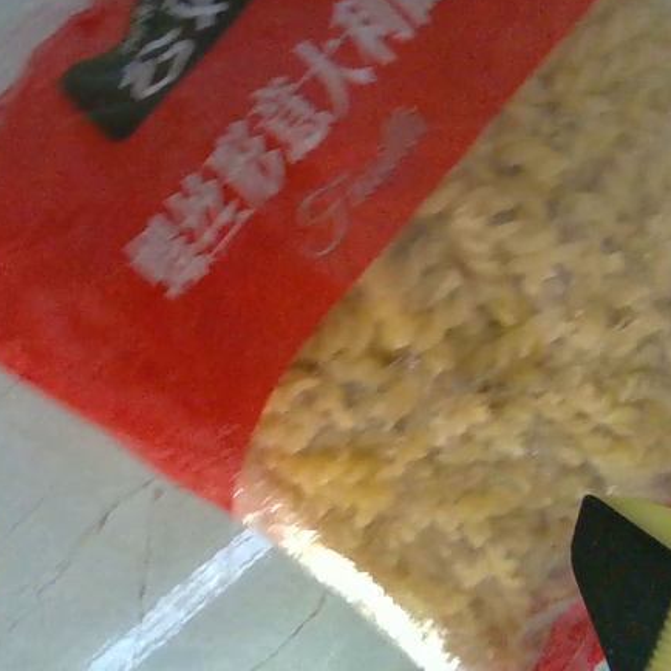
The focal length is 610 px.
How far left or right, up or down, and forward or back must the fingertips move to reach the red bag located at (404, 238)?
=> Roughly 2.5 centimeters to the right, 3.1 centimeters up and 4.6 centimeters forward.
